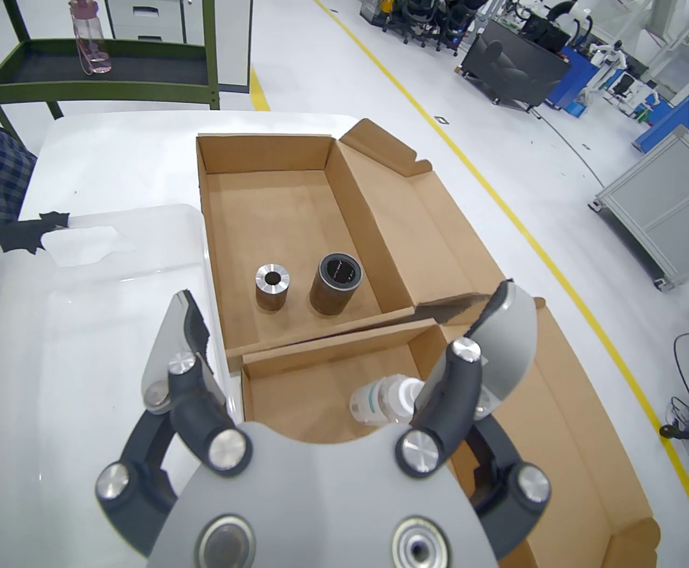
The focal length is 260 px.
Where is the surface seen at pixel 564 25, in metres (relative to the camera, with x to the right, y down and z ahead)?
(2.515, -2.718, 2.404)

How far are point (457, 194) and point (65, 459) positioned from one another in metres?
1.905

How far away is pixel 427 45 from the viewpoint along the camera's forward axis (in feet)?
11.411

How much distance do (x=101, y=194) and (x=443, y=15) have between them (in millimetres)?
4840

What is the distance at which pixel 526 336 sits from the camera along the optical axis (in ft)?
0.266

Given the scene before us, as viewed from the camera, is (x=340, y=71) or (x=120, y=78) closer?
(x=120, y=78)

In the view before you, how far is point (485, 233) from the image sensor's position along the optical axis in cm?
151.1

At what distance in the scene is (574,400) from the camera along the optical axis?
1.137 ft

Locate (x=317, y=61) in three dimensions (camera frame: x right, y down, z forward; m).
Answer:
(-0.160, -1.888, 2.207)

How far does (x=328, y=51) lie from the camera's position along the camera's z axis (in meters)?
2.404

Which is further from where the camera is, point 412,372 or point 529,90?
point 529,90

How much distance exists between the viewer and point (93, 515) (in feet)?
0.648

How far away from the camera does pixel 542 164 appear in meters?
2.378

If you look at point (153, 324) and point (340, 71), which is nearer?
point (153, 324)

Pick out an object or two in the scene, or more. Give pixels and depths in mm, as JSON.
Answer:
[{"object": "dark sleeve", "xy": [334, 291], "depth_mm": 285}, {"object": "bushing", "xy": [272, 288], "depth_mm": 287}]

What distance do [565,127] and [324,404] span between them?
5041 mm

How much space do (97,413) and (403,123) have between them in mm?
2322

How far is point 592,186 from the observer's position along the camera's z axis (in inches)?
98.86
